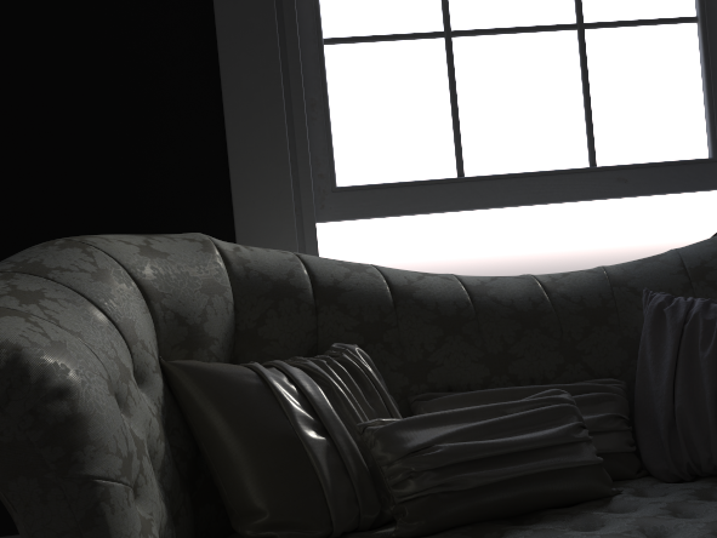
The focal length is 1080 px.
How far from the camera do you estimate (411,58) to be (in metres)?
3.37

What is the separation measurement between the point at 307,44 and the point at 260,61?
181 millimetres

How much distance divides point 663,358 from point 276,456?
0.98 m

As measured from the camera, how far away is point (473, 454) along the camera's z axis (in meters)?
2.14

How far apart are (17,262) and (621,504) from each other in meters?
1.33

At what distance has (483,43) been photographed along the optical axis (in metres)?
3.39

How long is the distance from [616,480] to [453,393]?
440 millimetres

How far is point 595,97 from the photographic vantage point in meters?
3.41

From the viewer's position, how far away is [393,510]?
7.01 feet

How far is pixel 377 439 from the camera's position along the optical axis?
218 cm

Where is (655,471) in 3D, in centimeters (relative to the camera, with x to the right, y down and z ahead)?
(69, 47, 246)

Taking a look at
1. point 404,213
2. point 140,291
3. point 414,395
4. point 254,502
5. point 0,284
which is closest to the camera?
point 0,284

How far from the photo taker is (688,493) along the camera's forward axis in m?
2.24

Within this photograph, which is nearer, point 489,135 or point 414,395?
point 414,395

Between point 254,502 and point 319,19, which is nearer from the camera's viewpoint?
point 254,502

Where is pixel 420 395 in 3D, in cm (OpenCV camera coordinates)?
(15, 31, 258)

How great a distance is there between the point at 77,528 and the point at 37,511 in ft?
0.21

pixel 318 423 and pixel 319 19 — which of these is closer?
pixel 318 423

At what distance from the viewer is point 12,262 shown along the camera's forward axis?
216 centimetres

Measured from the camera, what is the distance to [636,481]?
7.94 ft

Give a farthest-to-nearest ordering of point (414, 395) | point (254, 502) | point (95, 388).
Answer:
point (414, 395), point (254, 502), point (95, 388)

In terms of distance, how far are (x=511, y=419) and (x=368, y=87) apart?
1435 mm

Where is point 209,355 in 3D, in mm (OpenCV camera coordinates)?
(-332, 194, 2417)
